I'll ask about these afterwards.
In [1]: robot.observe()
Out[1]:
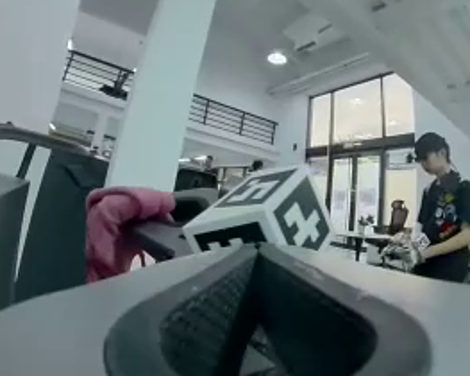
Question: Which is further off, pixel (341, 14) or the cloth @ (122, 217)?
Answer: pixel (341, 14)

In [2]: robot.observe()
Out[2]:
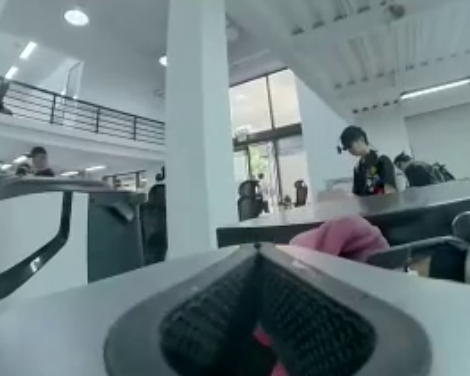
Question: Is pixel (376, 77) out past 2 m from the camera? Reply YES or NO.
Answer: YES

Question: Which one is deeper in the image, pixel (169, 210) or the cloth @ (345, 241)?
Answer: pixel (169, 210)

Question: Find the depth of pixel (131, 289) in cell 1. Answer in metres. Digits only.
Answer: 0.09

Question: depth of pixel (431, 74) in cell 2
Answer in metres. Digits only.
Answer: 3.35

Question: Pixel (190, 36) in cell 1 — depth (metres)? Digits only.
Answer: 0.93

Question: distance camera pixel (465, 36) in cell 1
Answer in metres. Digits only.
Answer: 1.74

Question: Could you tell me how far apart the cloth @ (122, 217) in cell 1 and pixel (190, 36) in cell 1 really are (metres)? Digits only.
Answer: 0.92

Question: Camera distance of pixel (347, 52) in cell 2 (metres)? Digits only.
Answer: 2.94

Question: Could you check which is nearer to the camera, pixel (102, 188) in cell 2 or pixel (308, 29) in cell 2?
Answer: pixel (102, 188) in cell 2

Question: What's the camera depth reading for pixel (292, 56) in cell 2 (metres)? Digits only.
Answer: 2.57

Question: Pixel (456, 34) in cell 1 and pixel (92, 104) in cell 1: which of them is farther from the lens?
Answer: pixel (92, 104) in cell 1

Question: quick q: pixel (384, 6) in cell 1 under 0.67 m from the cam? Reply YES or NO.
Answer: NO

